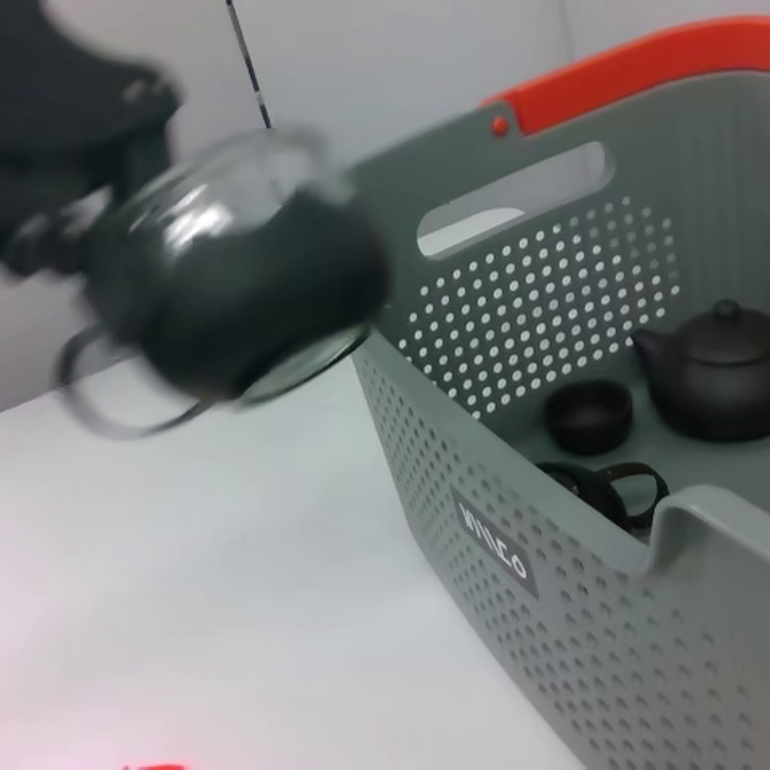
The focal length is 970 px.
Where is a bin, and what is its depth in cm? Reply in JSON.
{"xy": [732, 547], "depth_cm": 19.9}
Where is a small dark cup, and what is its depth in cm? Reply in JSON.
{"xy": [587, 414], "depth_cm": 53.4}
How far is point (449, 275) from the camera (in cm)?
49.6
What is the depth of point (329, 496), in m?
0.566
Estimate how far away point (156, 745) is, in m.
0.444
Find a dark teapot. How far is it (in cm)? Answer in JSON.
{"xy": [732, 369], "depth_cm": 49.1}
